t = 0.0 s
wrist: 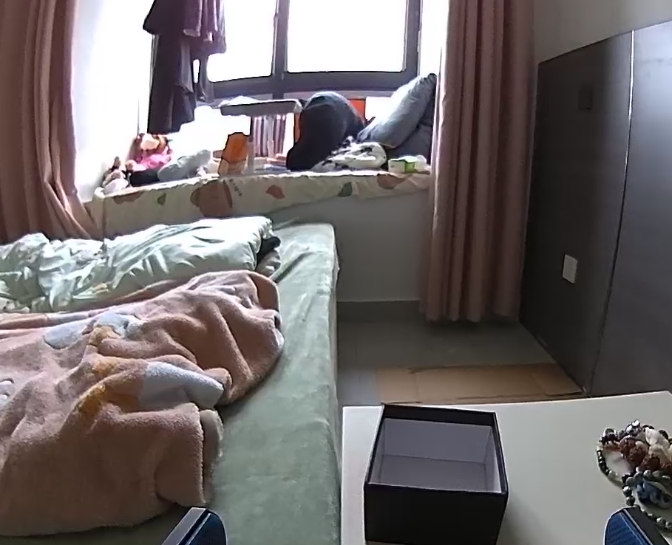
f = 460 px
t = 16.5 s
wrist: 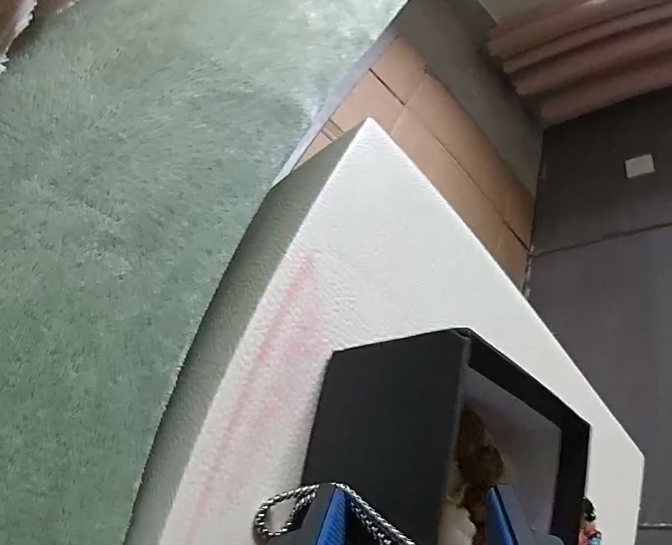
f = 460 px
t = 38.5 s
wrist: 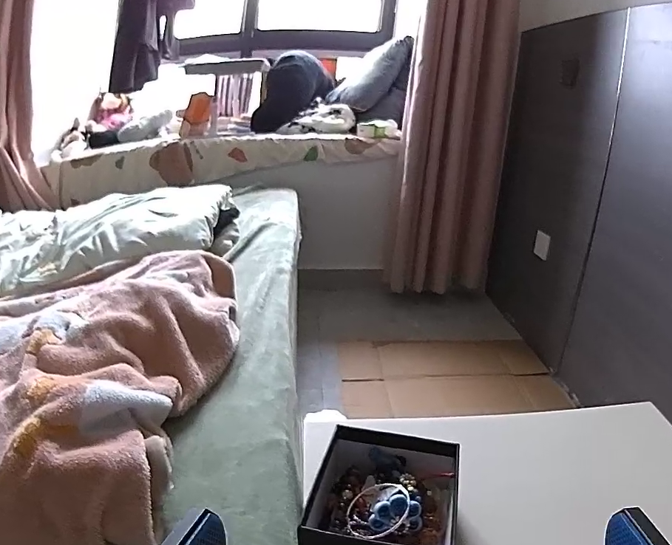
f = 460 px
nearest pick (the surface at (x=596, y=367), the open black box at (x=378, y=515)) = open black box at (x=378, y=515)
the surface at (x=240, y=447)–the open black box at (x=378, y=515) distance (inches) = 7.1
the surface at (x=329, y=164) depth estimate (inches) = 70.4
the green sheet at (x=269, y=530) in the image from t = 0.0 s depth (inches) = 12.7
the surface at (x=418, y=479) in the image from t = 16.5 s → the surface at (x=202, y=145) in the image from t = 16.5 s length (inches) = 5.1
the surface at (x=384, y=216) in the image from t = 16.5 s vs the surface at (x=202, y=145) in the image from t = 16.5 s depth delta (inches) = 1.9
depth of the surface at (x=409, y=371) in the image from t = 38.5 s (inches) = 53.9
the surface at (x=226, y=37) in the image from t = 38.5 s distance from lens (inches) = 96.7
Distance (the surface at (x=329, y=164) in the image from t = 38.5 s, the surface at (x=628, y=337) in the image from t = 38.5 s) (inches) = 49.5
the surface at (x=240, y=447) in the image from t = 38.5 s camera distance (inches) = 16.4
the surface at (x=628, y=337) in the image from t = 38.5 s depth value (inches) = 38.0
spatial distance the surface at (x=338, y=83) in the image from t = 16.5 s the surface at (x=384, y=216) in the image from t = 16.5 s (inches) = 3.1
